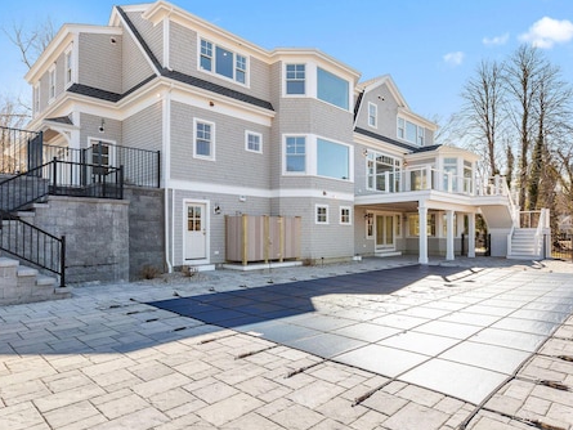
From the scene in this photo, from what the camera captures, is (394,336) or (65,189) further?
(65,189)

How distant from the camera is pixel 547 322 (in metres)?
5.70

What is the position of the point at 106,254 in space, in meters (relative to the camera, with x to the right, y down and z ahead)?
(-4.71, 1.04, 9.65)

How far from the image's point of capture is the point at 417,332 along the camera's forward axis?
5171 millimetres

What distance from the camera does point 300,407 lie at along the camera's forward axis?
3013mm

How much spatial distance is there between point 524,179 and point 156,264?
2445 cm

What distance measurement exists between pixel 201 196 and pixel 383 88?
13.2 m

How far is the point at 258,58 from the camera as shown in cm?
1493

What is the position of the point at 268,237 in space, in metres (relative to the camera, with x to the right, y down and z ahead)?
(-0.65, 0.84, 13.38)

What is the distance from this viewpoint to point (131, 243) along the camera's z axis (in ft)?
35.5

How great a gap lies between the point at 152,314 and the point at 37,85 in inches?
640

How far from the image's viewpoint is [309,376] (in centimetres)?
367

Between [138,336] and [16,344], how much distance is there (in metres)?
1.46

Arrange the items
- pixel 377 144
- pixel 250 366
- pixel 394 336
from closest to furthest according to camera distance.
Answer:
pixel 250 366 < pixel 394 336 < pixel 377 144

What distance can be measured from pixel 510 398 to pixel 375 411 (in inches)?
49.6

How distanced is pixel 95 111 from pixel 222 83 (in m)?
4.61

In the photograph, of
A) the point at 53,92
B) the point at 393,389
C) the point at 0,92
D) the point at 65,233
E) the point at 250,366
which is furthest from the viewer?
the point at 0,92

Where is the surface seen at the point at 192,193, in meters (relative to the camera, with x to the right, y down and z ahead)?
(-3.12, -0.70, 12.28)

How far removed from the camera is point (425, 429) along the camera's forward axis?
2.64 meters

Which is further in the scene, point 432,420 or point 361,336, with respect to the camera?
point 361,336

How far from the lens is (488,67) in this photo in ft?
85.4

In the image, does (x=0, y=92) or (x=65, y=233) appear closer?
(x=65, y=233)

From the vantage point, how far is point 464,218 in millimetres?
21536
